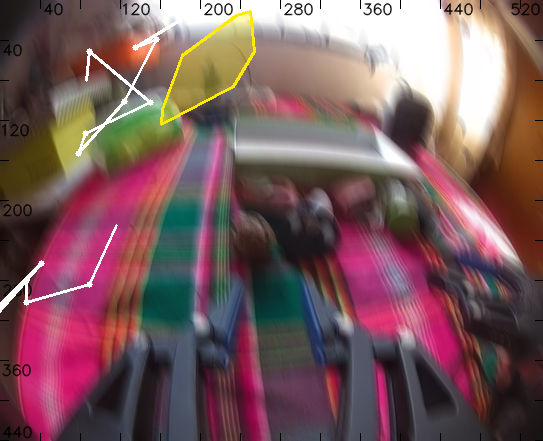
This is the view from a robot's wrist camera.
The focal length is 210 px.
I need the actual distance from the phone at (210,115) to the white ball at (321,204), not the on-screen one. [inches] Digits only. 11.4
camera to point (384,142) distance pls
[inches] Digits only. 11.2
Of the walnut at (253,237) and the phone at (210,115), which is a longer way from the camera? phone
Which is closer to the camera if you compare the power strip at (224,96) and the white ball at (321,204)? white ball
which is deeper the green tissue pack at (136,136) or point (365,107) point (365,107)
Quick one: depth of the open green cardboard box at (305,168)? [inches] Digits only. 7.5
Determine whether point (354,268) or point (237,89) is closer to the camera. point (354,268)
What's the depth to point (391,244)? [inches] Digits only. 6.8
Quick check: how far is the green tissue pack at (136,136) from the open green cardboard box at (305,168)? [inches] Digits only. 8.7
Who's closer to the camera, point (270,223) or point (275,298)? point (275,298)
